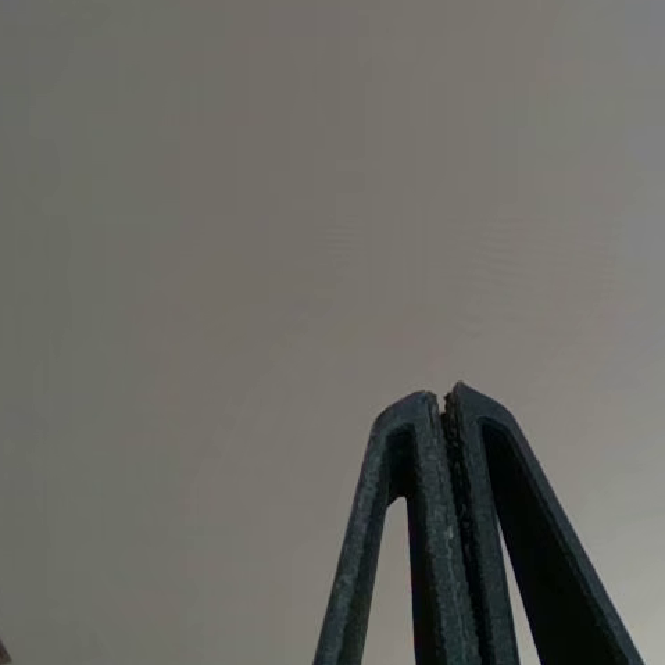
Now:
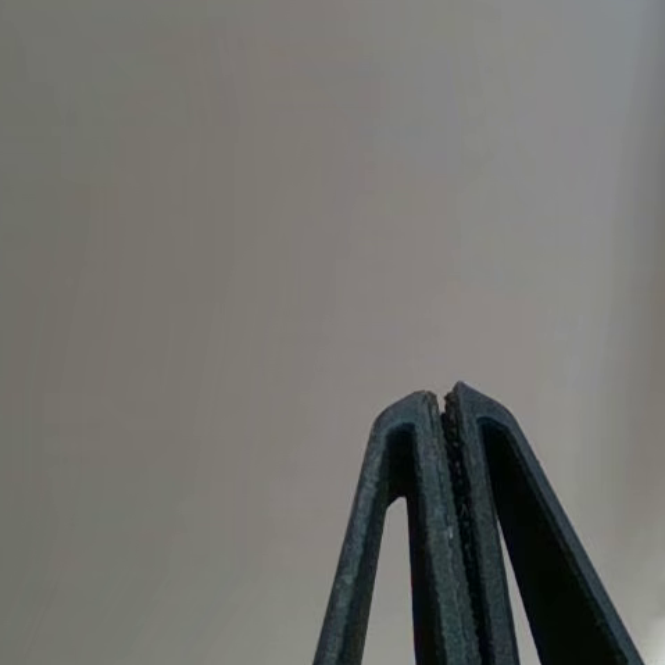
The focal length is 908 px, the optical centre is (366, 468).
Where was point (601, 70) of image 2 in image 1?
out of view
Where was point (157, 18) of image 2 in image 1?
out of view
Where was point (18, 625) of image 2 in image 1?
[323, 323]
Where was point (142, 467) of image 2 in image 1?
[484, 155]
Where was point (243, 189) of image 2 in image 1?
out of view
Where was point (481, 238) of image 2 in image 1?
out of view
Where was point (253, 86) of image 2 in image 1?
out of view
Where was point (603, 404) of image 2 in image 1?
out of view
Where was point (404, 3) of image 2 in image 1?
out of view
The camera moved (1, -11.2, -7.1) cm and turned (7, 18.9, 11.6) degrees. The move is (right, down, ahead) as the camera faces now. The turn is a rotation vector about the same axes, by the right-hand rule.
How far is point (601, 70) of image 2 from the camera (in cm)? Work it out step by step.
In image 1: out of view, so can't triangulate
Depth ≈ 55.6 cm
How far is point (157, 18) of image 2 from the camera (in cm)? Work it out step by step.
In image 1: out of view, so can't triangulate
Depth ≈ 46.9 cm
